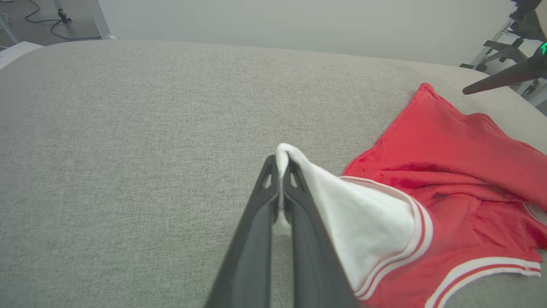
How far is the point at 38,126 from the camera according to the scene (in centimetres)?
20.0

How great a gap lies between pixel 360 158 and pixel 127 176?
0.751 ft

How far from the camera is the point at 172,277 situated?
14.5 cm

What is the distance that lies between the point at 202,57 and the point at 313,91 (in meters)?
0.17

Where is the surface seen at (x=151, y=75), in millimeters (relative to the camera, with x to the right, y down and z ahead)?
(-158, -92, 268)

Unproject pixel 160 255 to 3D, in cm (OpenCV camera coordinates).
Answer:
(-8.3, 8.0, 15.1)

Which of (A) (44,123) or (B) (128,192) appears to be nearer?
(B) (128,192)

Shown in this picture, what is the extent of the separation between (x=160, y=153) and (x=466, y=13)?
2.711 feet

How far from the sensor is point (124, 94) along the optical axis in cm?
24.0

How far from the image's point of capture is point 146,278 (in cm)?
14.2

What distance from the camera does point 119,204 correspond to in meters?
0.17

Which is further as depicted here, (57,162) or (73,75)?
(73,75)

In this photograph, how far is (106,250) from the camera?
0.15 meters

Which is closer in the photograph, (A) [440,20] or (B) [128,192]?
(B) [128,192]

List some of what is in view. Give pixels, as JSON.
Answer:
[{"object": "white sleeve", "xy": [359, 214]}]

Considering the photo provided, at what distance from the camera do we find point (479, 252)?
189 mm

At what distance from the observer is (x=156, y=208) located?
0.17 meters

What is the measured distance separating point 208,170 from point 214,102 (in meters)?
0.09
